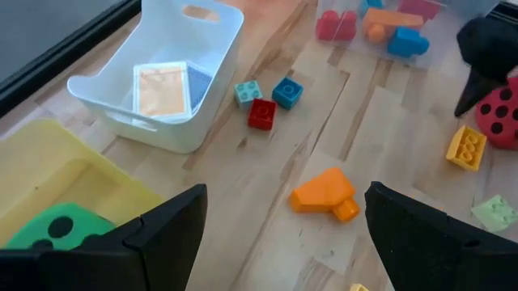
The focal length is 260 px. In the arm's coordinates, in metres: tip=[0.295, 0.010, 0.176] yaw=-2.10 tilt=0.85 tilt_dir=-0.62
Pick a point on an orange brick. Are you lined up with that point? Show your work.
Orange brick: at (322, 192)
Going straight down, the gripper lands at: (253, 252)
Gap right in the picture ≈ 0.074 m
Gap up in the picture ≈ 0.058 m
Picture right, in the arm's axes = (cos(yaw), sin(yaw)) = (cos(-2.10), sin(-2.10)) = (-0.505, -0.863)
Picture up, in the arm's axes = (-sin(yaw), cos(yaw)) = (0.863, -0.505)
Move = gap right × picture right + gap up × picture up = 0.074 × (-0.505, -0.863) + 0.058 × (0.863, -0.505) = (0.013, -0.093) m
Target = tip + move = (0.295, 0.010) + (0.013, -0.093) = (0.308, -0.083) m
Distance to move = √(0.013² + (-0.093)²) = 0.094 m
Lined up (within 0.02 m)? 0.094 ≥ 0.02, so no
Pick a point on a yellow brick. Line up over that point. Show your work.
Yellow brick: at (464, 153)
Going straight down, the gripper lands at: (253, 252)
Gap right in the picture ≈ 0.277 m
Gap up in the picture ≈ 0.121 m
Picture right, in the arm's axes = (cos(yaw), sin(yaw)) = (cos(-2.10), sin(-2.10)) = (-0.505, -0.863)
Picture up, in the arm's axes = (-sin(yaw), cos(yaw)) = (0.863, -0.505)
Move = gap right × picture right + gap up × picture up = 0.277 × (-0.505, -0.863) + 0.121 × (0.863, -0.505) = (-0.035, -0.300) m
Target = tip + move = (0.295, 0.010) + (-0.035, -0.300) = (0.260, -0.290) m
Distance to move = √((-0.035)² + (-0.300)²) = 0.302 m
Lined up already (within 0.02 m)? 0.302 ≥ 0.02, so no
